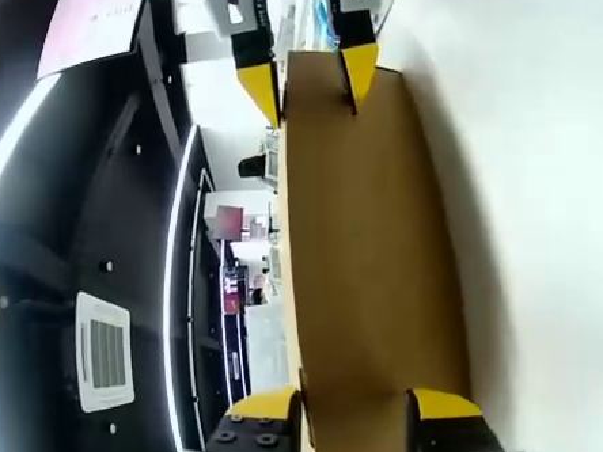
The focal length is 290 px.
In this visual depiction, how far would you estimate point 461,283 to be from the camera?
139mm

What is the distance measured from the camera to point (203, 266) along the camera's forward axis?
5619 mm

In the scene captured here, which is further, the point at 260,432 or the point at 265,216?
the point at 265,216

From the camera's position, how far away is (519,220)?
0.098m

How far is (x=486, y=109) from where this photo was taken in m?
0.115

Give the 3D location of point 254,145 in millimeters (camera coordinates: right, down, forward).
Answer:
(-1000, -1672, 5782)

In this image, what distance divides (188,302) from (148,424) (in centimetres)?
249.0

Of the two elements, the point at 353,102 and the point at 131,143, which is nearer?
the point at 353,102

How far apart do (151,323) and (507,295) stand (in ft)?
13.303

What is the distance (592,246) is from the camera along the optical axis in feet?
0.193

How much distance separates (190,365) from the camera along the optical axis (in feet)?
14.557

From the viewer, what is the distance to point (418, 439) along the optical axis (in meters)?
0.064

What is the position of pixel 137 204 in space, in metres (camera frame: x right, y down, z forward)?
(-2.163, -0.354, 3.339)

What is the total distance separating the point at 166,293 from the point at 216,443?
14.395 ft

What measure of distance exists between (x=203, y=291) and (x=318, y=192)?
5817mm

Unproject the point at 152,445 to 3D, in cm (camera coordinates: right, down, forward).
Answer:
(-200.9, 254.3, 241.2)

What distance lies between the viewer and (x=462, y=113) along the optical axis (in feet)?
0.449

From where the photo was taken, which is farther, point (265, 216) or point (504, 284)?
point (265, 216)

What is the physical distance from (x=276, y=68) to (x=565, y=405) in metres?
0.229

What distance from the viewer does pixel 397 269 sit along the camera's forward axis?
5.54 inches

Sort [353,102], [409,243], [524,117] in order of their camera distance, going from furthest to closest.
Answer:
[353,102], [409,243], [524,117]

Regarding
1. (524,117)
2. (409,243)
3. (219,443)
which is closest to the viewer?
(219,443)
